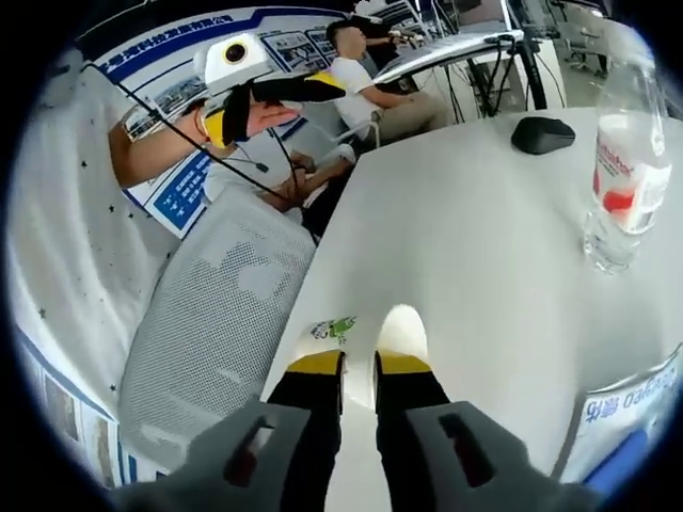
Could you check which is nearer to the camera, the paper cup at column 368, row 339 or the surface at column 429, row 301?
The paper cup at column 368, row 339.

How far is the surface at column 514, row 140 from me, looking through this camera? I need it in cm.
21.3 centimetres.

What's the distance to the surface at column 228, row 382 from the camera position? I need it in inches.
8.9 inches.

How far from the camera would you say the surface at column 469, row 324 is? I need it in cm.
14.8 centimetres.

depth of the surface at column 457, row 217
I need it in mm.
217 millimetres.

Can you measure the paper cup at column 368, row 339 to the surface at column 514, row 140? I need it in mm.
295 millimetres.

